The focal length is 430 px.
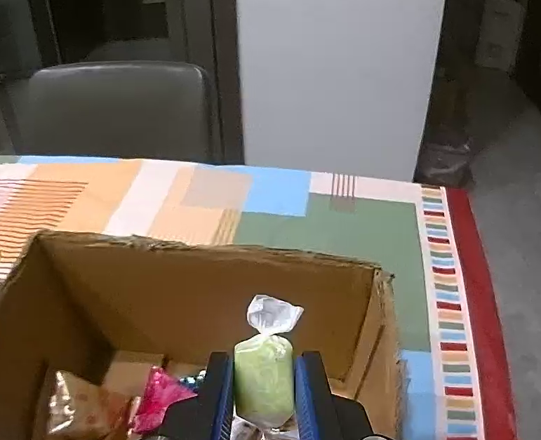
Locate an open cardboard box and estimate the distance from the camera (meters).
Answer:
(187,282), 0.277 meters

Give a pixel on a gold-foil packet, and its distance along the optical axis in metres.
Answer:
(76, 405), 0.267 metres

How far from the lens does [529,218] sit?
64.26 inches

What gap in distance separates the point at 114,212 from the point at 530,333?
1.305 m

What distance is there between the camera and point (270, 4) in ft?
3.764

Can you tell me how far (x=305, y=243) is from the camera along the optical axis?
1.584ft

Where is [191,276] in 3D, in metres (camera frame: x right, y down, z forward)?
(-0.051, 0.036, 0.272)

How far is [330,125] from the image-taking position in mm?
1387

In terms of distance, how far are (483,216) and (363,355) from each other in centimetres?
159.7

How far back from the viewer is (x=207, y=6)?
1.261 meters

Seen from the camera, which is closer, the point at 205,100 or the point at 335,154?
the point at 205,100

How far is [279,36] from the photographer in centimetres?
120.9

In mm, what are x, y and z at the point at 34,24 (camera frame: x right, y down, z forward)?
(-881, -755, 1339)

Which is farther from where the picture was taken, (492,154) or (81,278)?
(492,154)

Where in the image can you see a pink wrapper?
[163, 396]

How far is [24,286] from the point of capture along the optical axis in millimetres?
253

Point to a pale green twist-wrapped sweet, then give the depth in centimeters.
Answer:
[264, 375], 11.6 centimeters

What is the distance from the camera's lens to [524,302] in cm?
129.7

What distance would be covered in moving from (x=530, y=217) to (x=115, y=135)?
1683 mm

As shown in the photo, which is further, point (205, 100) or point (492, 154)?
point (492, 154)

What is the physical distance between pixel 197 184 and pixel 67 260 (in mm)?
298
